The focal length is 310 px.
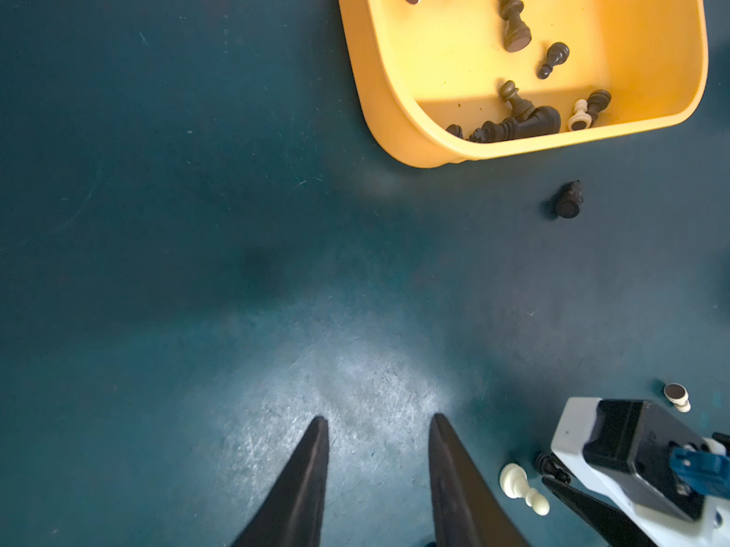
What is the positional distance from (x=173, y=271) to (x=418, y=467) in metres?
0.18

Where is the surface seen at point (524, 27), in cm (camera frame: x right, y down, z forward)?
(11.1, -16.1, 20.5)

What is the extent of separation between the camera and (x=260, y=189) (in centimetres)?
17.2

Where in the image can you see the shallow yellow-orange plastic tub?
[394, 119]

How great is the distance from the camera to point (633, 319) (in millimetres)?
267

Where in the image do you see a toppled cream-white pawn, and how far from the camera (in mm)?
(524, 488), 215 mm

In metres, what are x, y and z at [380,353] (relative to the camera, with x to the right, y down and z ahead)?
(0.010, 0.047, 0.194)

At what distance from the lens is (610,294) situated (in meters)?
0.26

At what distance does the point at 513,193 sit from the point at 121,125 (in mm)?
241

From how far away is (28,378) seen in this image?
144 mm

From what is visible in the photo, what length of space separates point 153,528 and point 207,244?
13.5cm

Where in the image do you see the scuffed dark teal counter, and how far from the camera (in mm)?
(133, 237), 155 mm

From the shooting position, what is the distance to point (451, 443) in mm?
81

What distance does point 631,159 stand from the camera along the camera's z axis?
10.36 inches

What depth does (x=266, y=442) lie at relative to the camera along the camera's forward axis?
175 millimetres

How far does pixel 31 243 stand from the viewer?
5.63 inches

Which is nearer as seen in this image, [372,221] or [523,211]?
[372,221]

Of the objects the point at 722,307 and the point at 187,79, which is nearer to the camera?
the point at 187,79

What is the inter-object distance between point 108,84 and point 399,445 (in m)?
0.24

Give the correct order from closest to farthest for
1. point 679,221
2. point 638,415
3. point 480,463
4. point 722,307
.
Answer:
point 638,415, point 480,463, point 679,221, point 722,307
